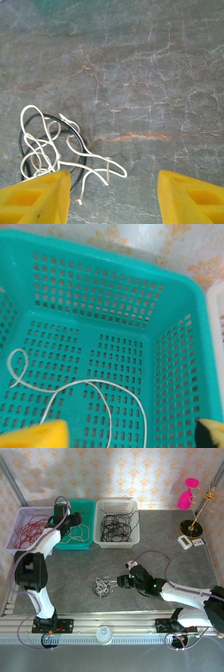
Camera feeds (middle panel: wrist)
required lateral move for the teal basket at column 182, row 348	right
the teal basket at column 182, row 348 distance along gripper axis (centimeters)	16.7
